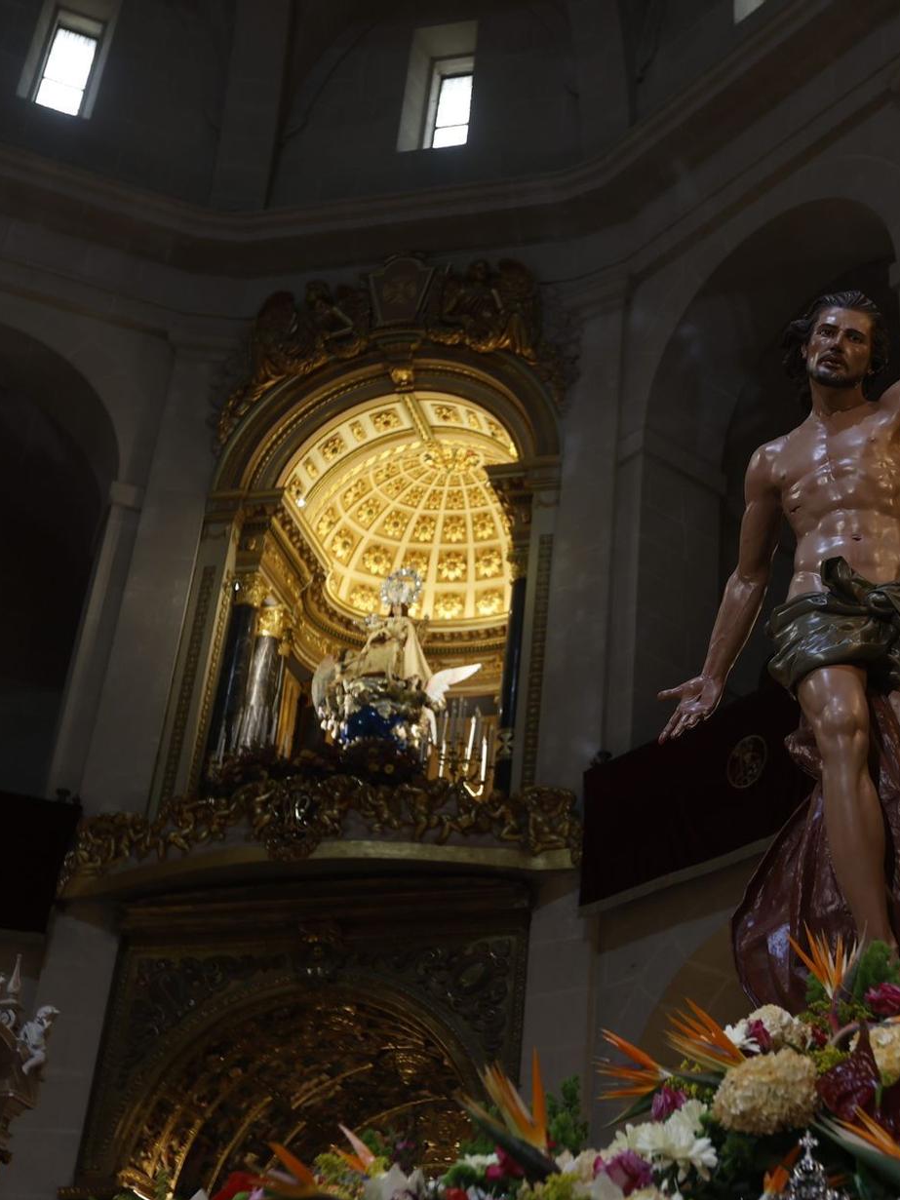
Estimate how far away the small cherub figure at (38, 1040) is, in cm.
731.6
